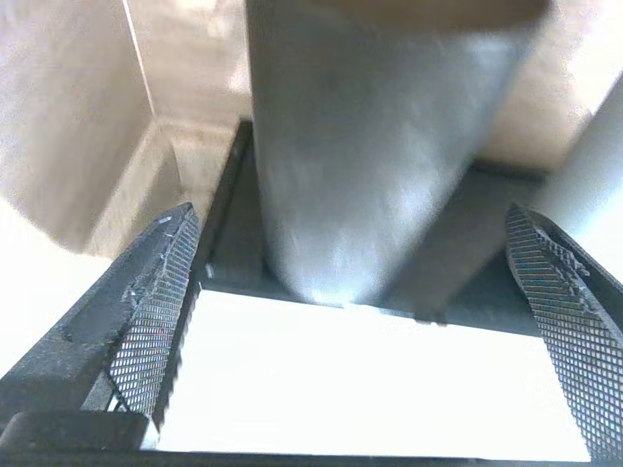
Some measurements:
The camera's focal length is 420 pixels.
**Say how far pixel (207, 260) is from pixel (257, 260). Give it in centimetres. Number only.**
2.2

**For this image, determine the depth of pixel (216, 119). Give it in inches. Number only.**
9.7

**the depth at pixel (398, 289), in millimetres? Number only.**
183

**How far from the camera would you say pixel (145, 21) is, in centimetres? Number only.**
20.5

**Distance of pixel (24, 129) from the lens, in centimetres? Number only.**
14.3

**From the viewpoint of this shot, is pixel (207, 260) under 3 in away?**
no

